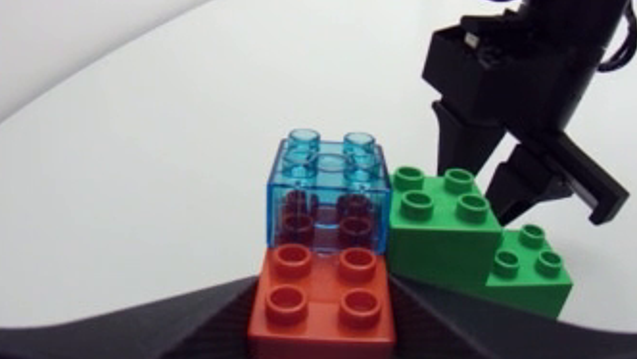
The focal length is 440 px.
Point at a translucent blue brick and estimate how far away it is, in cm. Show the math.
Pixel: (329, 183)
Opposite edges: (267, 191), (390, 191)
Size in pixels = 390 - 267 = 123 px
True size ≈ 3.1 cm
Distance from the camera = focal length × true size / size in pixels = 440 × 3.1 / 123 = 11.1 cm
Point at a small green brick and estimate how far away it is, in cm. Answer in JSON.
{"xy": [444, 240], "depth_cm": 11.0}
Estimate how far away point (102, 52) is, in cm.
64.5
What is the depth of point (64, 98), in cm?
53.7
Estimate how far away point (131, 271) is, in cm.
30.0
